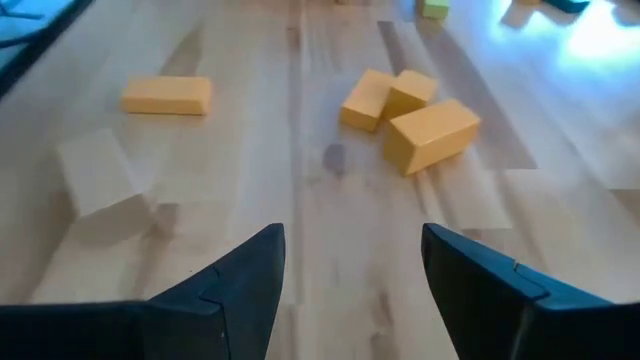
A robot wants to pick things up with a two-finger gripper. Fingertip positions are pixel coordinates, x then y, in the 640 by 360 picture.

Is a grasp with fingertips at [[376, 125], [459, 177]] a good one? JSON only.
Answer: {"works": true}

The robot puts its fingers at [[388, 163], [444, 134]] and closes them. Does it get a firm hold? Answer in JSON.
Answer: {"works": false, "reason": "finger_hits_object"}

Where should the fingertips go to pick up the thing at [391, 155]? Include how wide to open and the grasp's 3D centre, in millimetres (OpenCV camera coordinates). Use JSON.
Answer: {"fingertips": [[373, 148], [475, 140]], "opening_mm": 81, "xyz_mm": [72, -26, 238]}

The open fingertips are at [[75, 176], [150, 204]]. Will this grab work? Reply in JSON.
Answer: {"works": false, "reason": "too_narrow"}

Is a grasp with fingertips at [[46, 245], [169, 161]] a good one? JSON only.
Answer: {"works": true}

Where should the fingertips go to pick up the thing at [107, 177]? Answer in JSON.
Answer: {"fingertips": [[59, 208], [159, 174]]}

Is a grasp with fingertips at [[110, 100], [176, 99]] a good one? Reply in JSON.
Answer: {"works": false, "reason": "finger_hits_object"}

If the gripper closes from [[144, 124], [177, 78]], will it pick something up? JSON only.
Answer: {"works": true}

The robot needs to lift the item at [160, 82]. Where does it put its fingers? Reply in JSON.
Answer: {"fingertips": [[112, 104], [221, 90]]}

